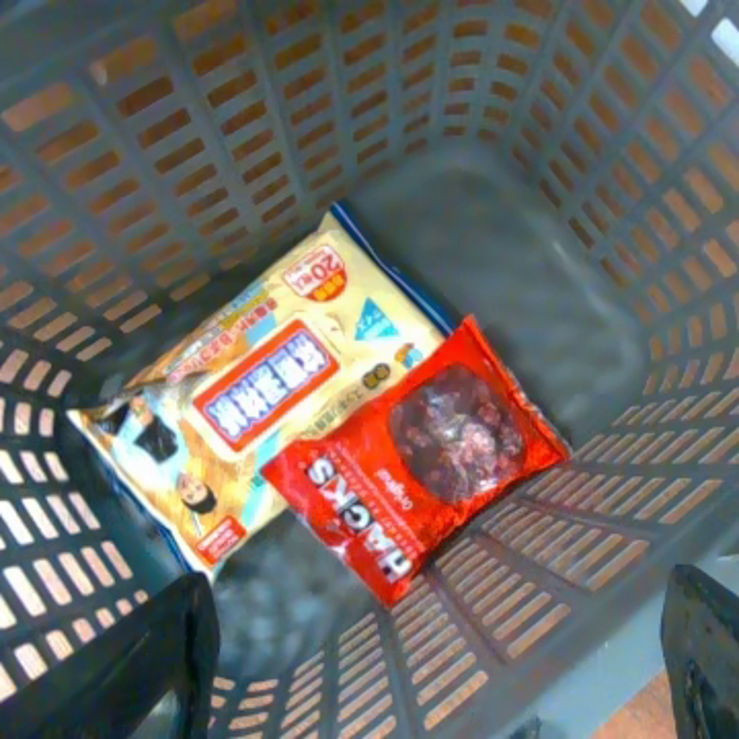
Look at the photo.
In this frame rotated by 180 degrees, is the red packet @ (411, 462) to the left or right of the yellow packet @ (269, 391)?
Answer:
left
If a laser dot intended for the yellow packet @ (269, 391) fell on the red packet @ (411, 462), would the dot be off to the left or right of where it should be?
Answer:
right
